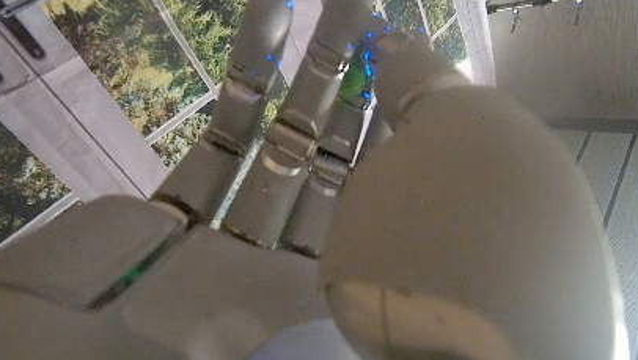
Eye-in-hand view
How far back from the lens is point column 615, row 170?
about 1496 mm
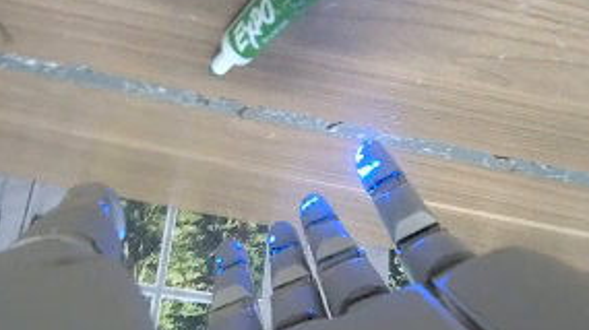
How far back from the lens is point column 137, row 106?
about 321 mm
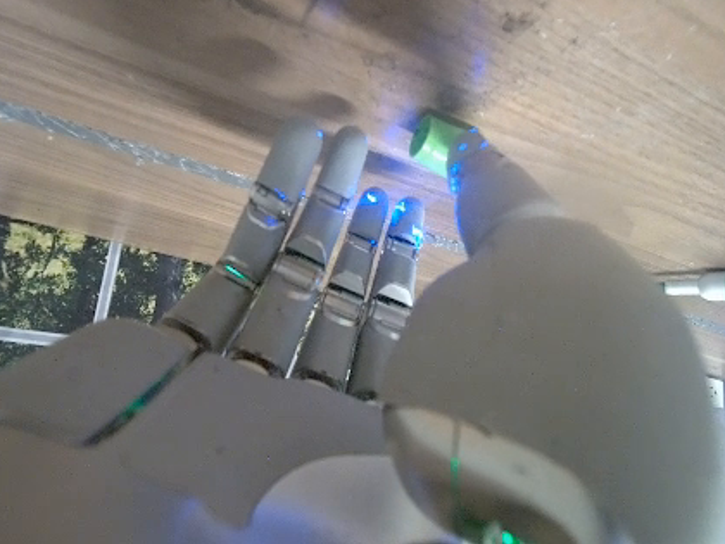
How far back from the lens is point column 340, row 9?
about 115 mm
